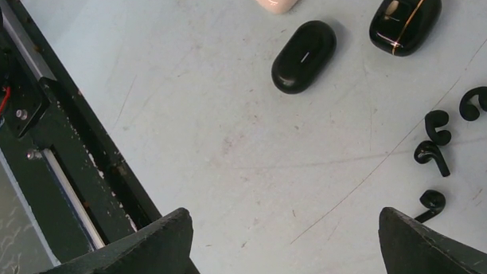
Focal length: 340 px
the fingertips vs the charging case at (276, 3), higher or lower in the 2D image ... lower
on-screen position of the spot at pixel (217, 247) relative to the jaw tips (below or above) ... below
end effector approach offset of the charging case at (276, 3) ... 23 cm
